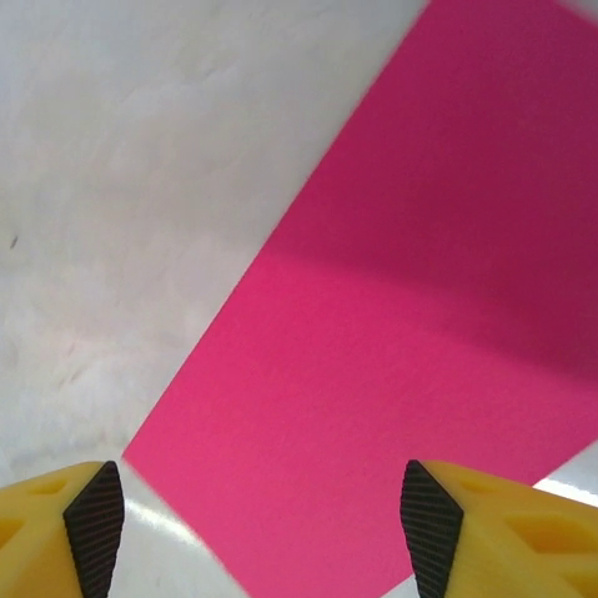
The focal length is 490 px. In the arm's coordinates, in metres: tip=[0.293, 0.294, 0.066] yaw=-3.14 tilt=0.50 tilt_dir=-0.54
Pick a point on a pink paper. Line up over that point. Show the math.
Pink paper: at (450, 300)
Where the gripper would land: (342, 385)
Offset right in the image ≈ 0.027 m
Offset up in the image ≈ 0.027 m
Image right, in the arm's axes = (cos(yaw), sin(yaw)) = (cos(-3.14), sin(-3.14)) = (-1.000, -0.002)
Image up, in the arm's axes = (-sin(yaw), cos(yaw)) = (0.002, -1.000)
Move = offset right * image right + offset up * image up = 0.027 * (-1.000, -0.002) + 0.027 * (0.002, -1.000) = (-0.027, -0.027) m
Target = tip + move = (0.293, 0.294) + (-0.027, -0.027) = (0.266, 0.267) m
Length of the move = sqrt((-0.027)^2 + (-0.027)^2) = 0.038 m
Already lined up (within 0.02 m)? 0.038 >= 0.02, so no
